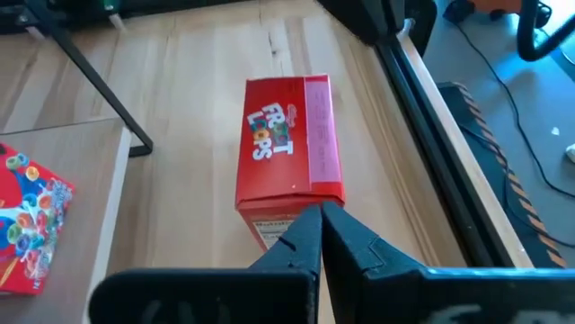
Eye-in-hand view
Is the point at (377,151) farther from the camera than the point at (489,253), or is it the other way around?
Probably the point at (377,151).
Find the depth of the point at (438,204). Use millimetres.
Depth: 234 millimeters.
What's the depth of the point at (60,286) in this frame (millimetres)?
174 millimeters or so.
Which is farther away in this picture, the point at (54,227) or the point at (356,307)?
The point at (54,227) lies farther out.
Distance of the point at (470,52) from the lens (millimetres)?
Close to 1545 millimeters.
